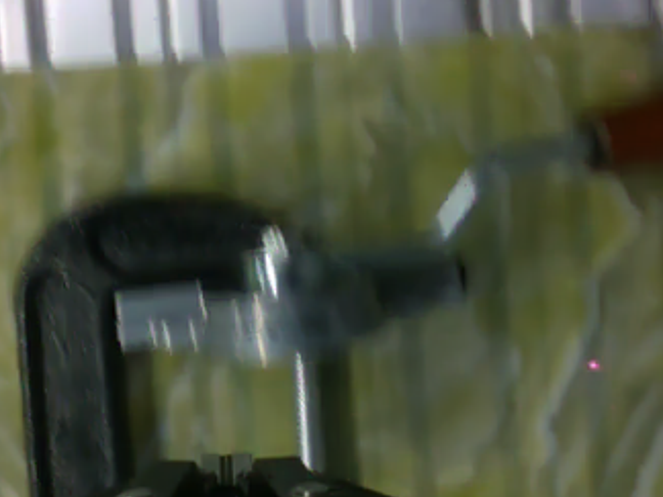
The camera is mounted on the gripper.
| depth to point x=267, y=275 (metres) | 0.348 |
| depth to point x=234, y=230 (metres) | 0.391 |
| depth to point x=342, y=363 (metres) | 0.416 |
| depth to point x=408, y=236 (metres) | 0.416 |
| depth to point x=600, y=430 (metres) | 0.426 |
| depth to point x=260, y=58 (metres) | 0.407 |
